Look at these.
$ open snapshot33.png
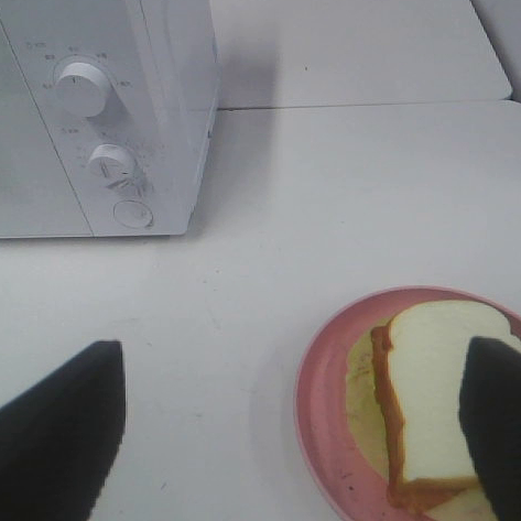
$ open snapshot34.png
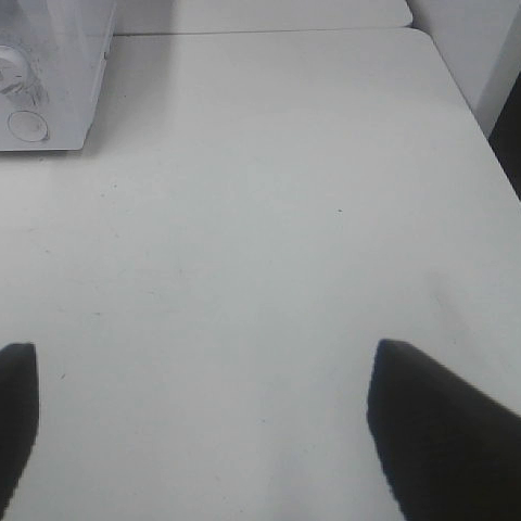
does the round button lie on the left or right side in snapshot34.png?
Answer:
left
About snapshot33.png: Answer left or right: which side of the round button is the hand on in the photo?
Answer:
right
